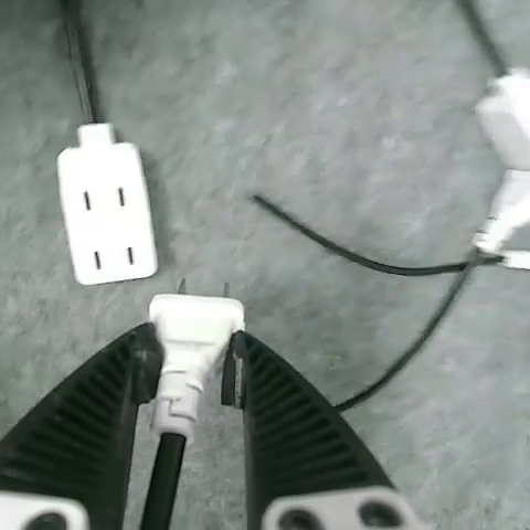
If someone pokes the right side of the white outlet socket from the camera's perspective, does it slide farther or closer with respect to the white two-prong plug?

Farther

Scanning the image column by column from left to right, which do you reach first, the white outlet socket or the white two-prong plug?

The white outlet socket

Trimming the image upward from its lower edge, which of the white two-prong plug or the white outlet socket is the first to be trimmed off?

The white two-prong plug

If y coordinates were measured upward from the bottom edge of the photo, which of the white two-prong plug or the white outlet socket would have the smaller y?

The white two-prong plug

